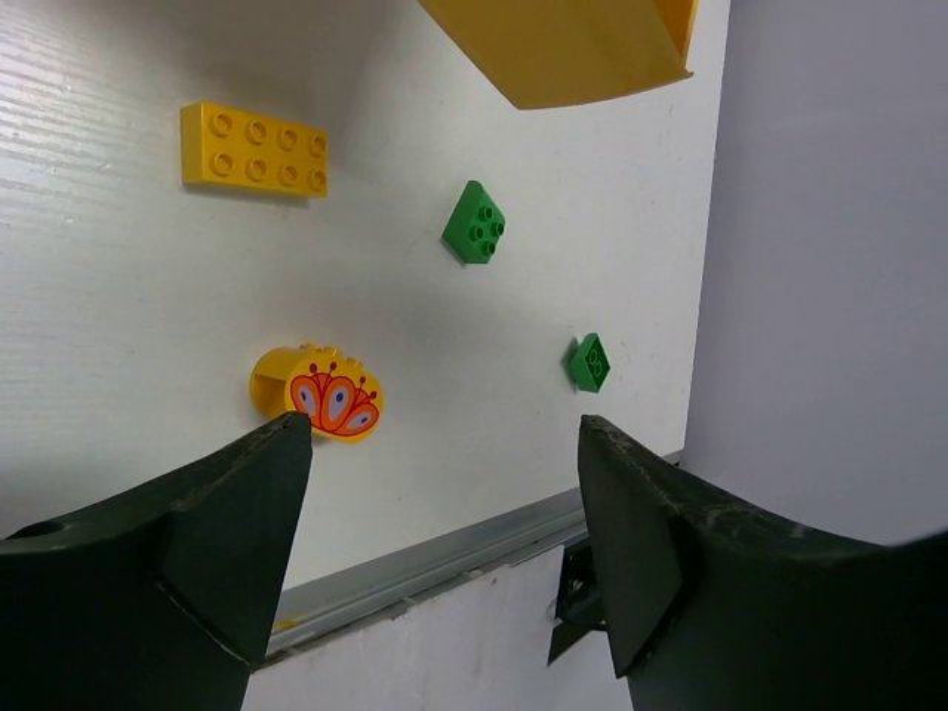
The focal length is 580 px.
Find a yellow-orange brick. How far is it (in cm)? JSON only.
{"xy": [255, 150], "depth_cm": 25.6}
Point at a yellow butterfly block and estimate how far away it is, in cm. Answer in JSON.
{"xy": [329, 397], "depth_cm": 28.9}
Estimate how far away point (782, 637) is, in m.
0.056
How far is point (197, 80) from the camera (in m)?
0.252
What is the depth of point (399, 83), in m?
0.339
